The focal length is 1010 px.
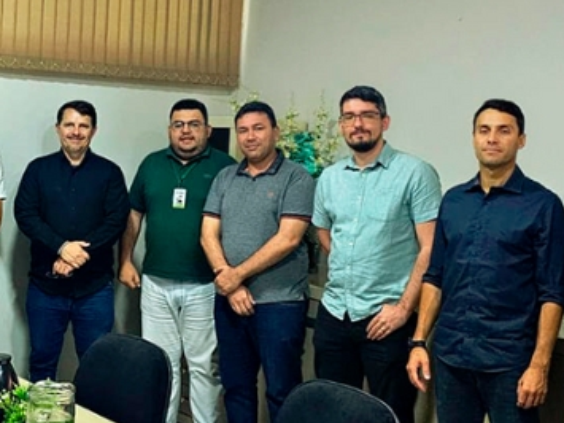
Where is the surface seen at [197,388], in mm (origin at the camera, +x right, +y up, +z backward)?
(-406, -858, -4869)

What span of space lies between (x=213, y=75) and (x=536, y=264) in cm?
280

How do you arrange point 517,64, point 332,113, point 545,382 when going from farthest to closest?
point 332,113 → point 517,64 → point 545,382

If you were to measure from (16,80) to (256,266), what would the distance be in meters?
1.74

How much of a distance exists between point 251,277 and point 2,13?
190 centimetres

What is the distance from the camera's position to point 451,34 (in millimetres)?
4677

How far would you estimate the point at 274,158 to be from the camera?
15.1 feet

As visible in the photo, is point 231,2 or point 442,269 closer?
point 442,269

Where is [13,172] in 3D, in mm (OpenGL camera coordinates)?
(-1396, 205, -5178)

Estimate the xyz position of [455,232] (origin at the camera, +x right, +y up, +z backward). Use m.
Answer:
(0.60, -0.08, -3.64)

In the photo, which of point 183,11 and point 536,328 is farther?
point 183,11

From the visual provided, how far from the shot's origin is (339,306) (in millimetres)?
4136

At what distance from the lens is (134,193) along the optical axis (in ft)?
16.6

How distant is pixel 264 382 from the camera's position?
4.84m

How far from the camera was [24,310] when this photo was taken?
207 inches

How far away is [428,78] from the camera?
4.78 meters

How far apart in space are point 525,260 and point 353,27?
2.03 metres

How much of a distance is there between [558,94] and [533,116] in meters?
0.14

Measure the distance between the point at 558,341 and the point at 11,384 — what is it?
2.03 m

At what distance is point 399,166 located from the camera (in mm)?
4094

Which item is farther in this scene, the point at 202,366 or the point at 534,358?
the point at 202,366

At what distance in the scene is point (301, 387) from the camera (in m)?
2.60

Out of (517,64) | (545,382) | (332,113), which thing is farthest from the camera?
(332,113)
